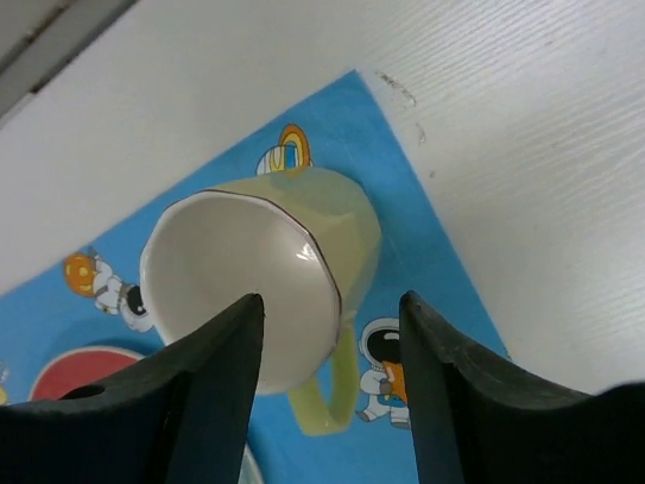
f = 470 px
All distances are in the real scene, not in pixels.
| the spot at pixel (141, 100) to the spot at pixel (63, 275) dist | 153 millimeters |
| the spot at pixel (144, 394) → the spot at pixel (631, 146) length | 236 millimeters |
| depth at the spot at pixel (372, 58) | 243 millimeters |
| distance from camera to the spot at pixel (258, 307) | 138 millimeters |
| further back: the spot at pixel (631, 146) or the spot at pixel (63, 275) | The spot at pixel (63, 275) |
